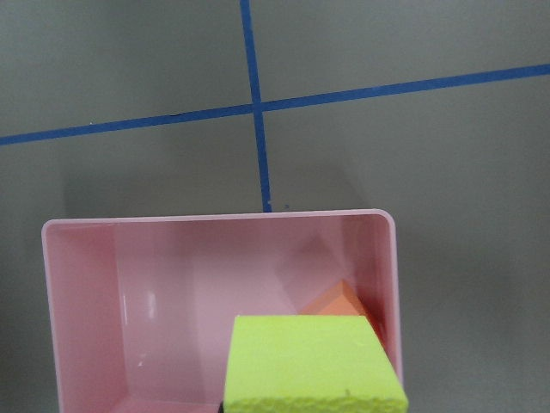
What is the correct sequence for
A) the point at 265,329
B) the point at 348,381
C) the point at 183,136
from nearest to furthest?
the point at 348,381 < the point at 265,329 < the point at 183,136

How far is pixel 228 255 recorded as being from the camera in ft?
1.479

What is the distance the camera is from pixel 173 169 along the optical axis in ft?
1.503

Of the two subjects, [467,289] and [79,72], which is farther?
[79,72]

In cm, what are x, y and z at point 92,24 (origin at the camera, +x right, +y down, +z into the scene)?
(-21.4, -21.1, 46.3)

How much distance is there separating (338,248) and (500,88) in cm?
22.4

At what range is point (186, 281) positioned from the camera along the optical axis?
0.463 m

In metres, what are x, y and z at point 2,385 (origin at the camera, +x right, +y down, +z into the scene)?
(-0.370, 0.244, 0.533)

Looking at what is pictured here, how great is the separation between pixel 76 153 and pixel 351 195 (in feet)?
1.092

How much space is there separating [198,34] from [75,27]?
6.11 inches

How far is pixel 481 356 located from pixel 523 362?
0.040 m

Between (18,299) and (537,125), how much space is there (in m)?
0.636

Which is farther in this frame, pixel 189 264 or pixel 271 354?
pixel 189 264

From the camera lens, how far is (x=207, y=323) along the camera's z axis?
46.3cm

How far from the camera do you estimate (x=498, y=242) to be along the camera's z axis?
396 mm

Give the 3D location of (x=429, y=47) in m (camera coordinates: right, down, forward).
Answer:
(0.153, -0.157, 0.395)

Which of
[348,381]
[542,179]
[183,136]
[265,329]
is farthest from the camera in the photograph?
[183,136]

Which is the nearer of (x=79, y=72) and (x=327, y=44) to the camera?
(x=327, y=44)

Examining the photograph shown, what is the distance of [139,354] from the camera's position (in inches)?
19.07

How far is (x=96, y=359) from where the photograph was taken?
44.5cm

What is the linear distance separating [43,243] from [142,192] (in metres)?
0.120

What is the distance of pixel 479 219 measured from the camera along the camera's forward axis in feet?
1.306

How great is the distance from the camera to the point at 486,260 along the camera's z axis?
400 mm
